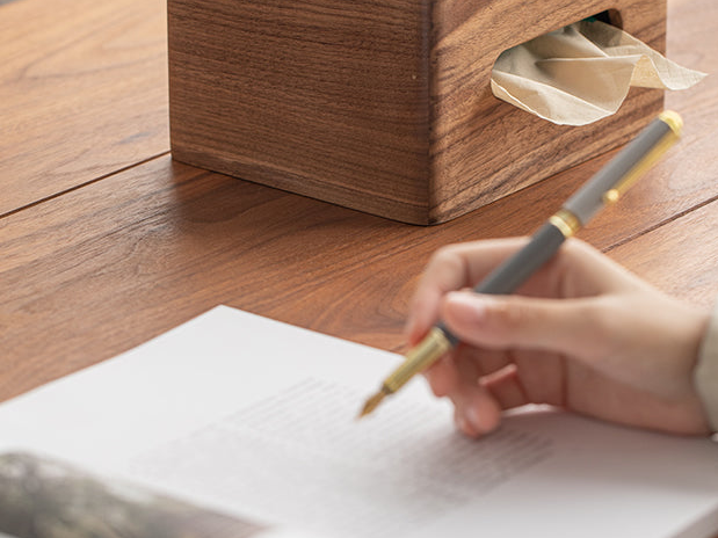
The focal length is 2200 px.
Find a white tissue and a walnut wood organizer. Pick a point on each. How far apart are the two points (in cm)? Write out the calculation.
White tissue: at (584, 72), depth ≈ 97.3 cm
Walnut wood organizer: at (404, 29), depth ≈ 91.7 cm
Difference across the image ≈ 8.1 cm
Depth difference = 97.3 - 91.7 = 5.6 cm
Distance = √(difference across the image² + depth difference²) = √(8.1² + 5.6²) = 9.8 cm
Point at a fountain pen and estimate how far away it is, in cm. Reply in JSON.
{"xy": [545, 241], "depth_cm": 76.9}
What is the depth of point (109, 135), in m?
1.035
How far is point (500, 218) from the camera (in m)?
0.952
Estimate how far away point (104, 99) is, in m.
1.078
